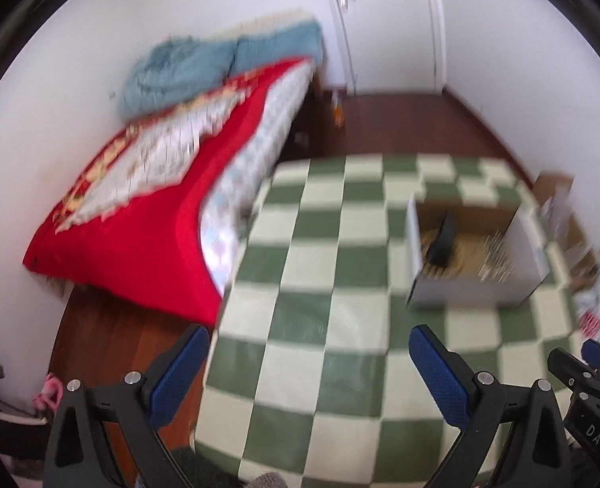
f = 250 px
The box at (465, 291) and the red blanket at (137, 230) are 623 millimetres apart.
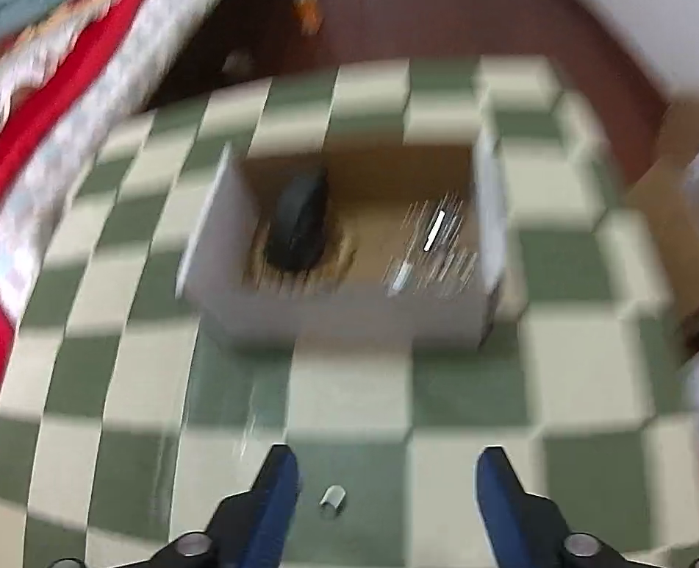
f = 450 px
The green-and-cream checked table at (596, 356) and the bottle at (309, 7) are 1677 millimetres apart.
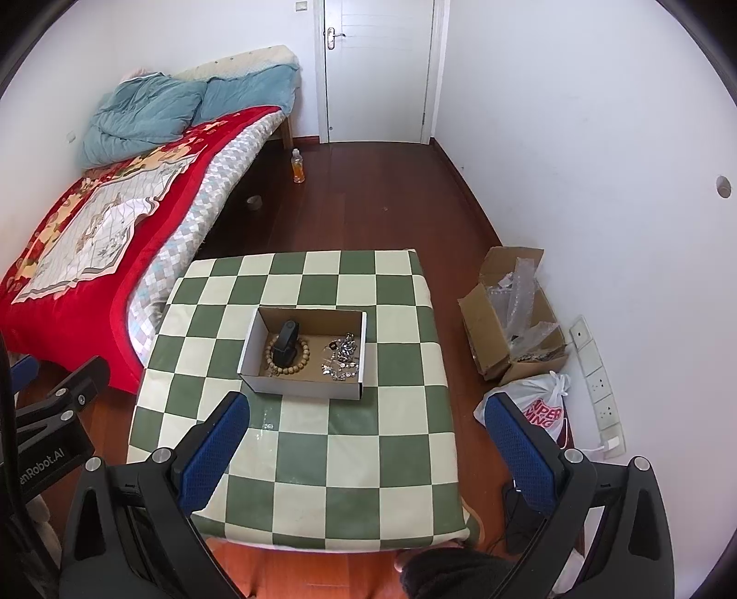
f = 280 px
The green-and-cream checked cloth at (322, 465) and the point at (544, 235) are 1043 millimetres apart.
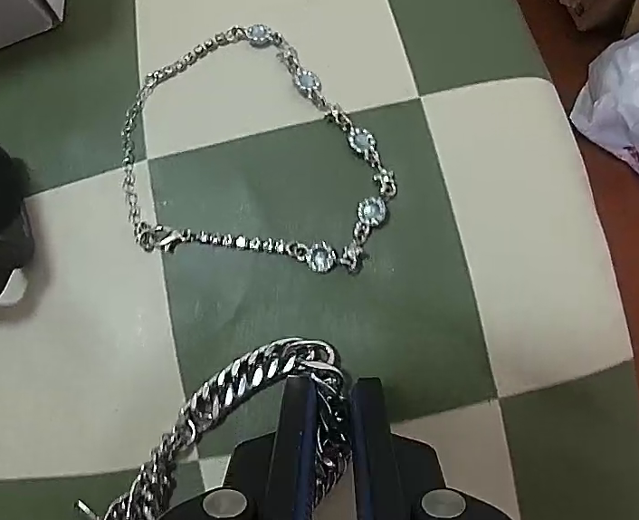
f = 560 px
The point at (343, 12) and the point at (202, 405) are 117 millimetres apart.
